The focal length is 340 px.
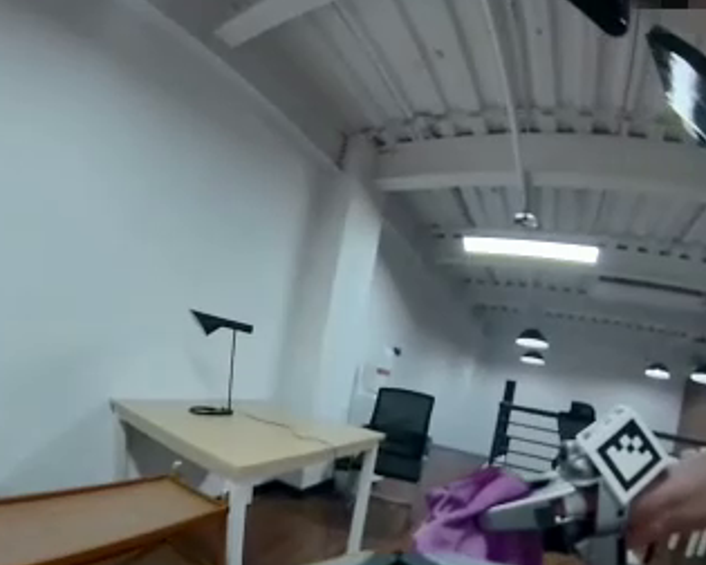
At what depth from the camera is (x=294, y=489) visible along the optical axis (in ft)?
7.062

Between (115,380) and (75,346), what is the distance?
0.247 m

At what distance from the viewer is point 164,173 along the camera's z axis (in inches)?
66.35

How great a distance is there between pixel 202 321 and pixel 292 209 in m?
1.274

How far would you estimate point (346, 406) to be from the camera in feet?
8.508

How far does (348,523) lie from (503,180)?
2818mm

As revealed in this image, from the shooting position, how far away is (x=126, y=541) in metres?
0.441

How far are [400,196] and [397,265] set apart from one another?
0.783 meters

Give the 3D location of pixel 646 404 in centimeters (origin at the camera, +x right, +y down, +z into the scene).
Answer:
(438.0, 150.2, 380.7)

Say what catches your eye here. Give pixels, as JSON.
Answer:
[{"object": "shelf", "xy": [61, 534]}]

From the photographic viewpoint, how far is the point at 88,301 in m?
1.321

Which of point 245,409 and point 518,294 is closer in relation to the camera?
point 245,409

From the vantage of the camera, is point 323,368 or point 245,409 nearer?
point 245,409

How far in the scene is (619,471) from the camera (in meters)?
0.225

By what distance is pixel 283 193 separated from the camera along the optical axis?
2.458 m

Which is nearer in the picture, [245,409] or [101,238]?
[101,238]

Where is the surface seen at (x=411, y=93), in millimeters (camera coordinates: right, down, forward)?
(411, -1435, 2533)

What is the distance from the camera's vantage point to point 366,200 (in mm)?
2995
